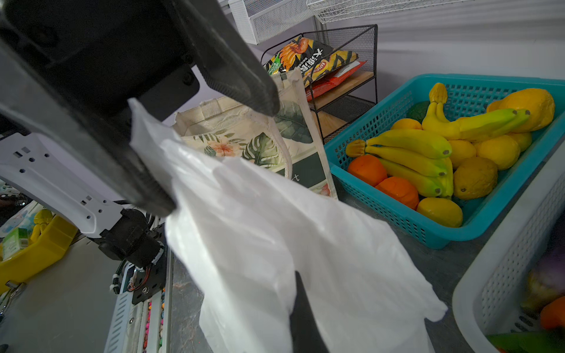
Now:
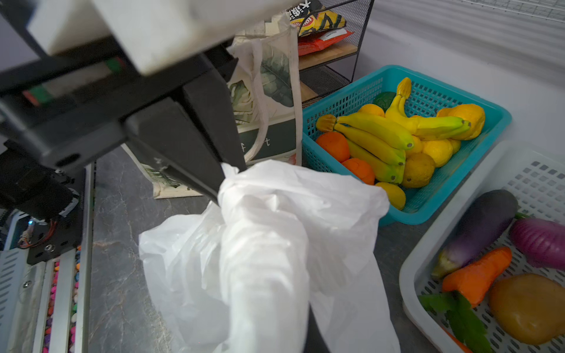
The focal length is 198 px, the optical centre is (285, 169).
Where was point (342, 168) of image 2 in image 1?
[375, 191]
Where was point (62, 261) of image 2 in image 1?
[153, 302]
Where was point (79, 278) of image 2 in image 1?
[164, 316]
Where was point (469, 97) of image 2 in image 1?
[524, 82]
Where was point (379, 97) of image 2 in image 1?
[412, 109]
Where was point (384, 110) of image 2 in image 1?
[420, 121]
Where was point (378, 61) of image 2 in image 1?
[404, 75]
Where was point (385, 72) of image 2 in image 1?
[413, 84]
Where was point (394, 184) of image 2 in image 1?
[444, 198]
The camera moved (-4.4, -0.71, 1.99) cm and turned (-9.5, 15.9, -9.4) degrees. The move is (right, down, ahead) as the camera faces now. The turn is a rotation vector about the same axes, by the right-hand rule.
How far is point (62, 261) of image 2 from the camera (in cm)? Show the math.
Same point in image 1: (153, 302)
Lens distortion: small, but non-square pixels can throw off triangulation
Depth by eye ≈ 33.4 cm
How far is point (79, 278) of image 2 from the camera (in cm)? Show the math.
Same point in image 1: (164, 316)
Lens distortion: small, but non-square pixels can throw off triangulation
Depth by eye ≈ 31.7 cm
